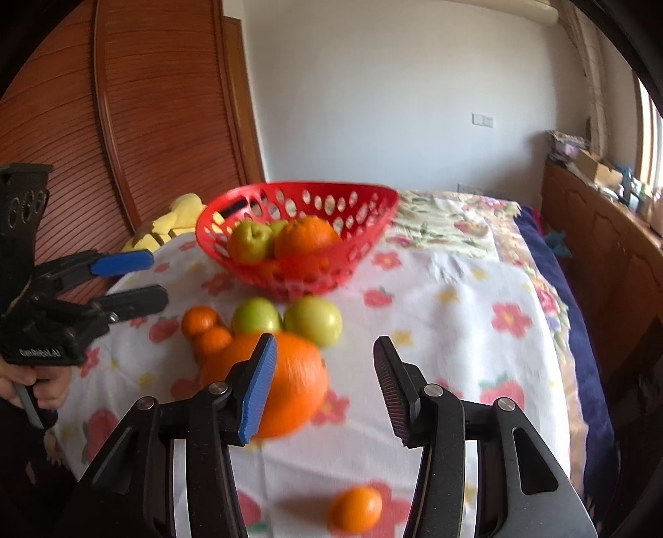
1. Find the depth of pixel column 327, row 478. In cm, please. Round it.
14 cm
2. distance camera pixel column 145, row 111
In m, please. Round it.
0.65 m
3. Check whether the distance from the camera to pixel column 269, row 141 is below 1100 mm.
no
